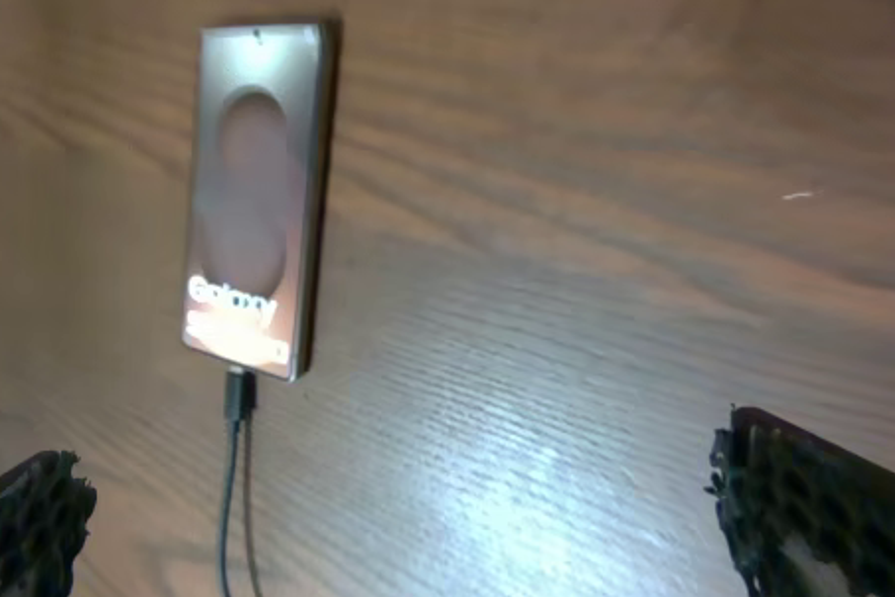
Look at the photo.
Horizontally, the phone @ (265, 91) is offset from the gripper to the left.
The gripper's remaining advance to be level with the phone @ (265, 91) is 22.8 centimeters.
